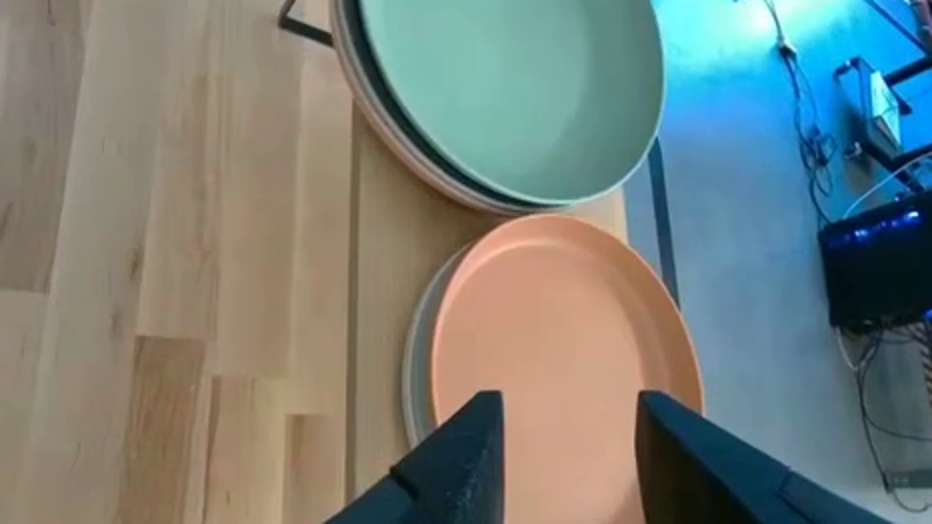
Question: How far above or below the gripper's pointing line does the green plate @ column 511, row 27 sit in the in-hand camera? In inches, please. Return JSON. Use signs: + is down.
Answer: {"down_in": -3.0}

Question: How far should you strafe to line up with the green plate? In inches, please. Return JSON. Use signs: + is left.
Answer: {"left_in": 0.7}

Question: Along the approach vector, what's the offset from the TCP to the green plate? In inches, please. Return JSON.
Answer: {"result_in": 12.6}

